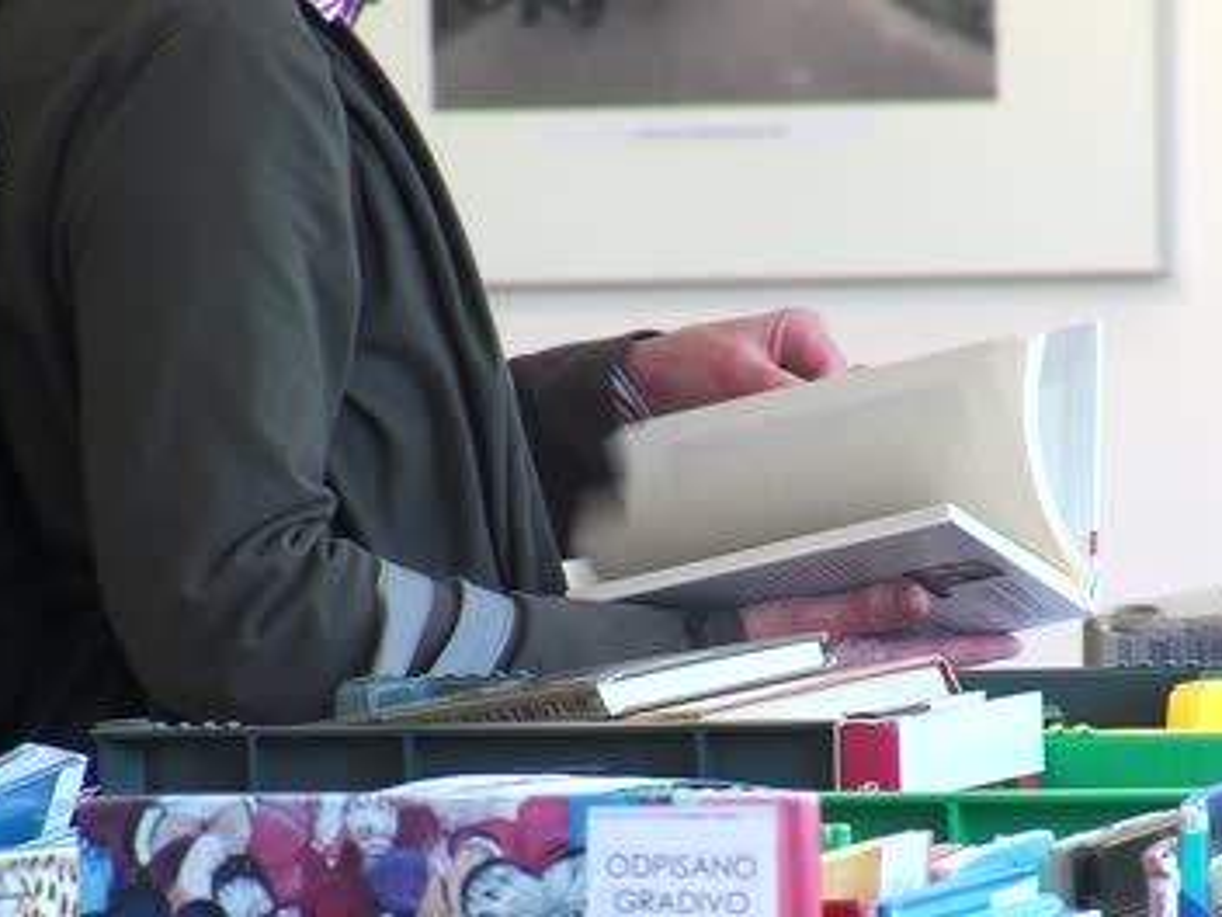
Question: Find the depth of the open book at pixel (869, 491).
Answer: 214 cm

Question: Along the viewing direction, how far away is pixel (1022, 564)?
Answer: 213 cm

Question: Depth reading at pixel (237, 92)?
Answer: 210 cm

